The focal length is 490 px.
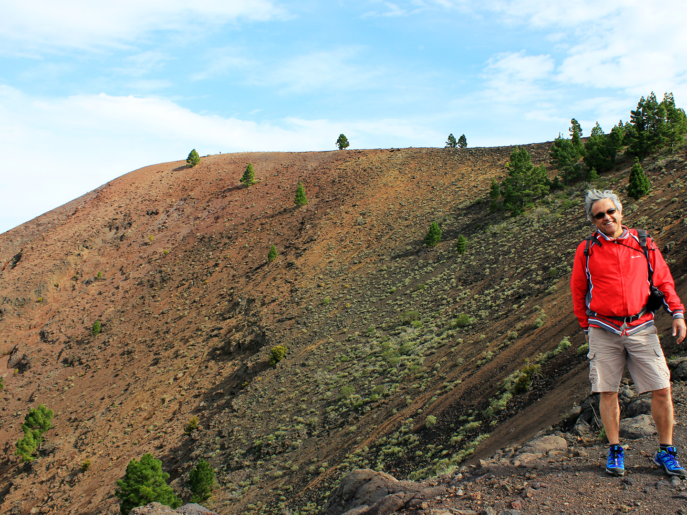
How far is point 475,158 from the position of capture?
49.1m

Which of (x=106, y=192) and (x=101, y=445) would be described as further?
(x=106, y=192)

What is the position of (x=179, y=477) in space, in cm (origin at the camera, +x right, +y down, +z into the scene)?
(-781, 1050, 2408)

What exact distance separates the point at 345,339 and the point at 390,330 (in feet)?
9.39

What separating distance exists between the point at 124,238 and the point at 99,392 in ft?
73.9

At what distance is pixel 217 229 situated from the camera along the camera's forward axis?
5014 cm

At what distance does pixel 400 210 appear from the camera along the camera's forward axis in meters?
42.5

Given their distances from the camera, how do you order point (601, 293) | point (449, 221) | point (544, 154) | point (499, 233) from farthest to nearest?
point (544, 154)
point (449, 221)
point (499, 233)
point (601, 293)

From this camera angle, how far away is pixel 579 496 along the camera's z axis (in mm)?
4559

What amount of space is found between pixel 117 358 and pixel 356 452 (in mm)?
28303

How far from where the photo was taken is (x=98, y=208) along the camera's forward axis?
6025 cm

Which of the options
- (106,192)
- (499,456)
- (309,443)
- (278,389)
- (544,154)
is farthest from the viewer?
(106,192)

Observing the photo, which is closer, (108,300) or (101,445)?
(101,445)

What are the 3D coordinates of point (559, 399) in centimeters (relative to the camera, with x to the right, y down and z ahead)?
(490, 321, 1089)

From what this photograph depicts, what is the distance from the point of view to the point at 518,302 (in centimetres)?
2146

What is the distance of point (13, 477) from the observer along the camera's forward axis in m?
32.2

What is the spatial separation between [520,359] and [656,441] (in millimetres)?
10629

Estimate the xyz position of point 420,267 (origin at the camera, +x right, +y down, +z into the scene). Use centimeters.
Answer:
(509, 67, 3232)

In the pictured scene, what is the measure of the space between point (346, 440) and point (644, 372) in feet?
50.7

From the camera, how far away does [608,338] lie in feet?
15.7

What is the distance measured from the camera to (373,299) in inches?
1208

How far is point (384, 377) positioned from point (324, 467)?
5.44 metres

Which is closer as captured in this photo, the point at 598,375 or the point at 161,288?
the point at 598,375
